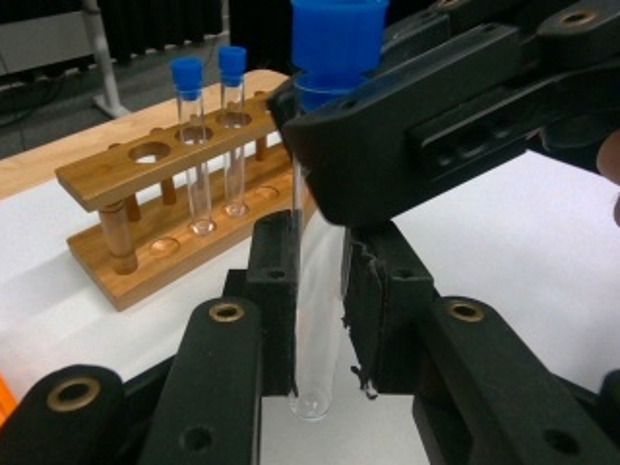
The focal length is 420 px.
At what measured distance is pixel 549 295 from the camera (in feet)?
0.95

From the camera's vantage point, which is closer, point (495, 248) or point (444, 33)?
point (444, 33)

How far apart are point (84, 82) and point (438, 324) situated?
7.442 ft

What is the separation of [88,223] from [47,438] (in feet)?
0.95

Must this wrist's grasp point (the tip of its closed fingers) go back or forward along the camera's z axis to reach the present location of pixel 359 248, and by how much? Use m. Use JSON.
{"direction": "back", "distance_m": 0.028}

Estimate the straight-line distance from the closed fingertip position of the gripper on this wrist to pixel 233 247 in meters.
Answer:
0.19

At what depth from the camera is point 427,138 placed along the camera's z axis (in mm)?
71

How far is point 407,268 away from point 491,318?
1.6 centimetres

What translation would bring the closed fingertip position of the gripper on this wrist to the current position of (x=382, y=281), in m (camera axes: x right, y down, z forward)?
(0.011, 0.001, -0.037)

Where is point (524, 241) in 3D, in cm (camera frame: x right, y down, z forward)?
(16.1, 0.7, 32.9)

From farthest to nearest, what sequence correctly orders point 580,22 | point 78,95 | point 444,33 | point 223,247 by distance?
1. point 78,95
2. point 223,247
3. point 444,33
4. point 580,22

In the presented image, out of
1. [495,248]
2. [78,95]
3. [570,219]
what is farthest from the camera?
[78,95]

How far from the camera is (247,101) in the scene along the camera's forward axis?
0.28 metres

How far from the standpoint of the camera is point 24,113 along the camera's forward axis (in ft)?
5.45

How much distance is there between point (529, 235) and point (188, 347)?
13.03 inches

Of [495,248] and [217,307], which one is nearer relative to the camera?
[217,307]

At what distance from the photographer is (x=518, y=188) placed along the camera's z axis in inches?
15.06

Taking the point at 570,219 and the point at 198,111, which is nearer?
the point at 198,111

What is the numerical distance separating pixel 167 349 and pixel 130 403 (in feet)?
0.60

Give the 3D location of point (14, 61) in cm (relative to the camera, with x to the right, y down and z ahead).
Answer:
(-102.4, -59.5, 138.0)

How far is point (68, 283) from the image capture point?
25.9cm

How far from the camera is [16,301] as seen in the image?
24.5 centimetres

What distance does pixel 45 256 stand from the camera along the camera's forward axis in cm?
27.5

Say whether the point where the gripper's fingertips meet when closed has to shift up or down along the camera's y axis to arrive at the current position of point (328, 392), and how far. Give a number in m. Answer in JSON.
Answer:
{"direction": "down", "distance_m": 0.033}

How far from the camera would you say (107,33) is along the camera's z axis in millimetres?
1987

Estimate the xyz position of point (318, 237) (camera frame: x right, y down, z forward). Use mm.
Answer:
(1, 1, 76)

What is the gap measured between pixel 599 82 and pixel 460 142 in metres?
0.02
